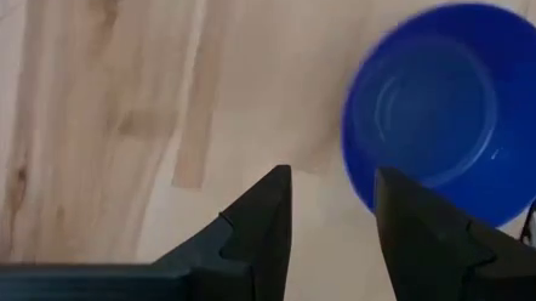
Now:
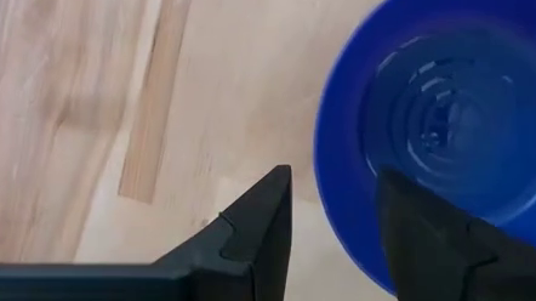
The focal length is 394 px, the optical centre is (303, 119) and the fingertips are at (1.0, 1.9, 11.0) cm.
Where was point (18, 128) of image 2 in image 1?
[85, 140]
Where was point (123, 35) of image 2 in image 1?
[171, 61]
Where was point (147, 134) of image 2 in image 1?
[194, 135]
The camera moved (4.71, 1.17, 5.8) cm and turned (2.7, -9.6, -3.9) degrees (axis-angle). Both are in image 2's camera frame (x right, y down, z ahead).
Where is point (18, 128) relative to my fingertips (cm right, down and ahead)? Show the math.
Same point in image 1: (85, 140)
Lens distortion: small
Corrected for the turn = (85, 140) rotated by (-2.7, 9.6, 3.9) degrees = (163, 145)
Shift in x = 163 - 18 = 145 px
Pixels from centre = 163 - 303 = -140 px
Depth = (focal length · move right - pixels from centre · move ahead) / shift = (394 · 4.71 - (-140) · 5.8) / 145 = (1855.74 - (-812)) / 145 = 2667.74 / 145 = 18.4 cm
Right of the camera ≈ -13.5 cm
Down from the camera ≈ 0.4 cm
Offset = (right, down, depth) - fingertips = (-13.5, 0.4, 18.4) - (1.0, 1.9, 11.0) = (-14.5, -1.5, 7.4) cm
Between the fingers? no
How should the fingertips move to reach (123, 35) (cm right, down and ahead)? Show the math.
Same point in image 1: (171, 61)
Lens distortion: small
Corrected for the turn = (171, 61) rotated by (-2.7, 9.6, 3.9) degrees = (245, 76)
Shift in x = 245 - 123 = 122 px
Pixels from centre = 245 - 303 = -58 px
Depth = (focal length · move right - pixels from centre · move ahead) / shift = (394 · 4.71 - (-58) · 5.8) / 122 = (1855.74 - (-336.4)) / 122 = 2192.14 / 122 = 18.0 cm
Right of the camera = (x - centre x) · depth / focal length = (123 - 303) · 18.0 / 394 = -8.2 cm
Down from the camera = (y - centre y) · depth / focal length = (35 - 119) · 18.0 / 394 = -3.8 cm
Offset = (right, down, depth) - fingertips = (-8.2, -3.8, 18.0) - (1.0, 1.9, 11.0) = (-9.2, -5.7, 7.0) cm
Between the fingers? no
